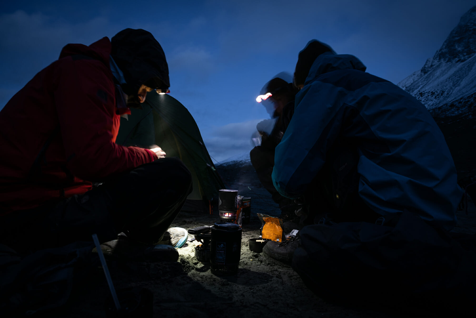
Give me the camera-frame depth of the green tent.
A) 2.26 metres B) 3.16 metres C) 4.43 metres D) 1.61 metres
A
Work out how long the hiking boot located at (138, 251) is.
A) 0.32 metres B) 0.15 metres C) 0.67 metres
A
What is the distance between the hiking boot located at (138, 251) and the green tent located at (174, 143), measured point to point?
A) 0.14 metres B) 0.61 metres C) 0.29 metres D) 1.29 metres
D
